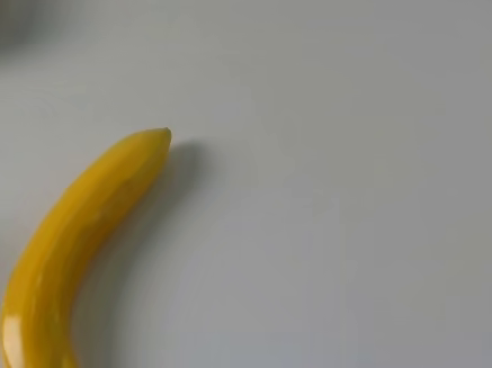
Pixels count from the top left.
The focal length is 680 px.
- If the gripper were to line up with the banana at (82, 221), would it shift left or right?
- Left.
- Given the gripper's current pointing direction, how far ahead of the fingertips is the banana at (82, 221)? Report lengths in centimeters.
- 23.4 centimeters.
